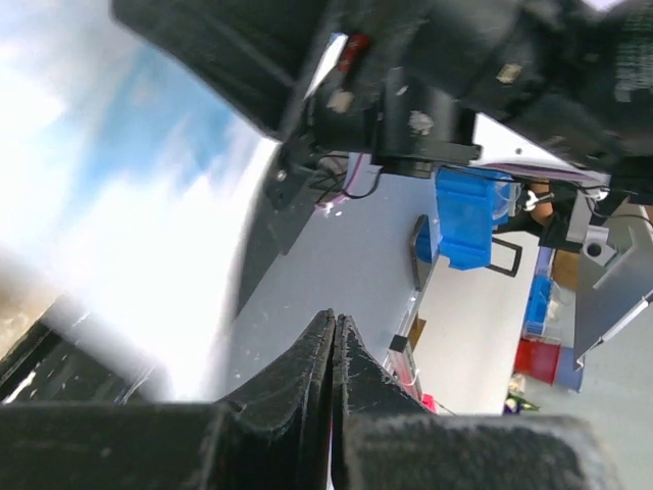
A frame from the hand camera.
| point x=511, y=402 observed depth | 257.0 cm |
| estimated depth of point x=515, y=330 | 252.4 cm |
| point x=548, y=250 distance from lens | 280.8 cm |
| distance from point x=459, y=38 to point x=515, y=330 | 266.3 cm |
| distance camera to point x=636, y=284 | 60.5 cm |
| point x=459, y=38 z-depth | 16.1 cm |
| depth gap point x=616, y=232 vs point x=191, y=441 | 69.8 cm |
